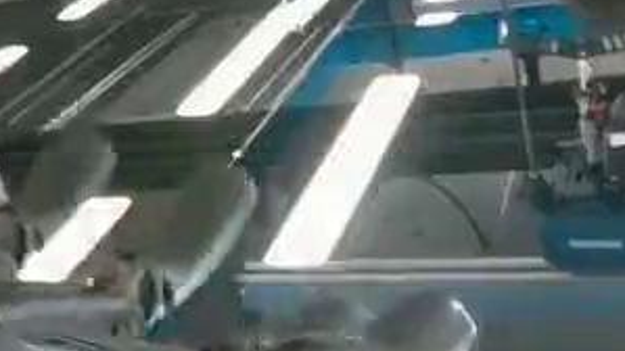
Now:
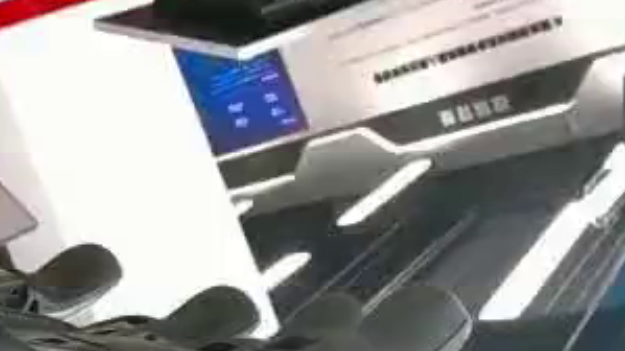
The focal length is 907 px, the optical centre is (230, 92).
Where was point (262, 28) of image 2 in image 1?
out of view
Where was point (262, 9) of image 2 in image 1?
out of view
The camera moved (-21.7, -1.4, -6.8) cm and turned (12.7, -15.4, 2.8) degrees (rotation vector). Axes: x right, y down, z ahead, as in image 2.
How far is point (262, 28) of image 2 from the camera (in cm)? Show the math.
In image 1: out of view, so can't triangulate
Estimated depth ≈ 133.8 cm
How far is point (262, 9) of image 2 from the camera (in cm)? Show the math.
In image 1: out of view, so can't triangulate
Estimated depth ≈ 139.8 cm
